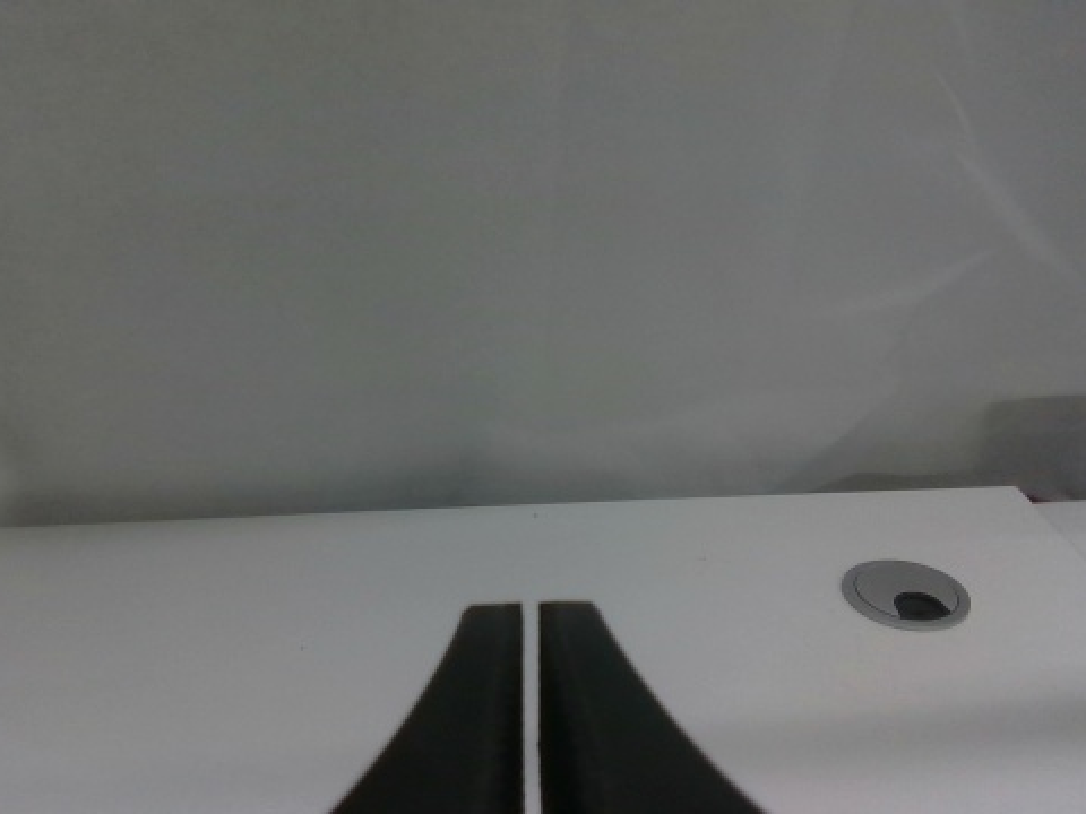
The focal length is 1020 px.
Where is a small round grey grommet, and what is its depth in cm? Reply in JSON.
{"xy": [906, 595], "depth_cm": 48.7}
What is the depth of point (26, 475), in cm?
58.3
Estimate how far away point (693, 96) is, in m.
0.52
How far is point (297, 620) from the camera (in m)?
0.49
